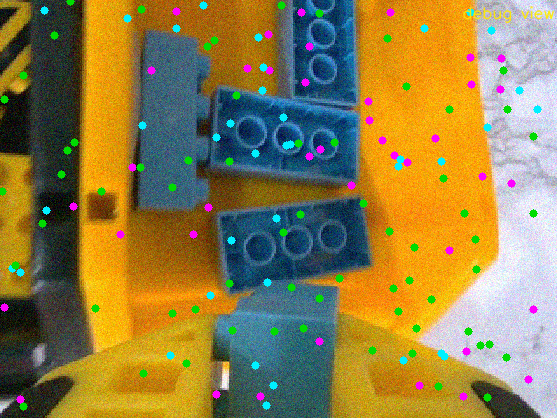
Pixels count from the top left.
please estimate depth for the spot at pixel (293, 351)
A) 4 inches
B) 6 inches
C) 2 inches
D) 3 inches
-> D
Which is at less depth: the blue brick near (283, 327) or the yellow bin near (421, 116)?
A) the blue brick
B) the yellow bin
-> A
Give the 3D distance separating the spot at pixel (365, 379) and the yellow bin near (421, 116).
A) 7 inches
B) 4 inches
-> B
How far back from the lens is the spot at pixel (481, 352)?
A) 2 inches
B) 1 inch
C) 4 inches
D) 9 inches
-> D
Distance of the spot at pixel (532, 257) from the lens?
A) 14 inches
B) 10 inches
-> B
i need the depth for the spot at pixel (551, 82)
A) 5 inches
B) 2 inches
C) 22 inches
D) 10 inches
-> D
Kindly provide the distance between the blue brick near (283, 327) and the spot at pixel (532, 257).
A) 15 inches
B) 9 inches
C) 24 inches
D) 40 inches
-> B
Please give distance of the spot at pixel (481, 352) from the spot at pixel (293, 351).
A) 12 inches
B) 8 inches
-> B
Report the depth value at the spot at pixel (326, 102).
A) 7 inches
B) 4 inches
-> A
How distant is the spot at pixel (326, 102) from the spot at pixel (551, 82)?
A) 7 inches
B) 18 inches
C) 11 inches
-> A
